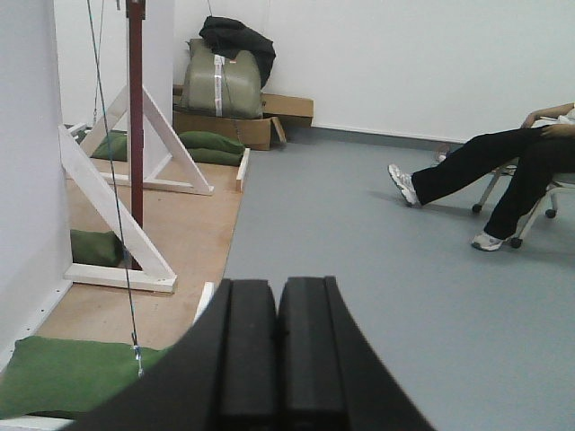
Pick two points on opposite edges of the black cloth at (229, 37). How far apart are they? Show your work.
Actual size ≈ 61.3 cm
Endpoints: (205, 20), (271, 67)
Size in the image = √((271 - 205)² + (67 - 20)²) = 81 px
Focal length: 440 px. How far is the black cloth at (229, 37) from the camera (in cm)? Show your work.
Distance from the camera = focal length · actual size / size in the image = 440 · 61.3 / 81 = 333.0 cm
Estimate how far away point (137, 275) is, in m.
1.620
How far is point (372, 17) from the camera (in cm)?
355.2
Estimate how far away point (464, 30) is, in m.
3.576
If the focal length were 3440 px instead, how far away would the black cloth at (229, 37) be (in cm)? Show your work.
Distance from the camera = focal length · actual size / size in the image = 3440 · 61.3 / 81 = 2603.4 cm
